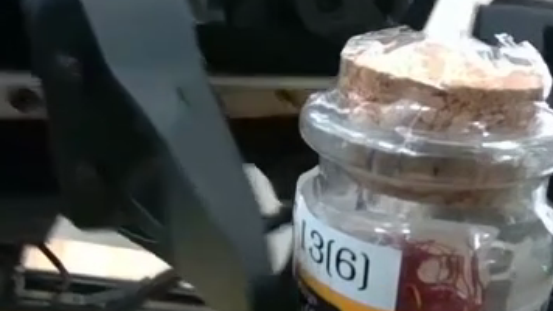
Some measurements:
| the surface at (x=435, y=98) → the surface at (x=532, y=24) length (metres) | 0.086 |
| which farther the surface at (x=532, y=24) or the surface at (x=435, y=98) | surface at (x=532, y=24) |
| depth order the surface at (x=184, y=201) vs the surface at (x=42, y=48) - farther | surface at (x=42, y=48) |
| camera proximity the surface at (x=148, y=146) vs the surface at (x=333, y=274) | surface at (x=333, y=274) |
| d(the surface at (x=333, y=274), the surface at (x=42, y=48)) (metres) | 0.074 |
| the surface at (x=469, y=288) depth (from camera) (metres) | 0.061 |
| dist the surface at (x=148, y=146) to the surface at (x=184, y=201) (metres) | 0.014 |
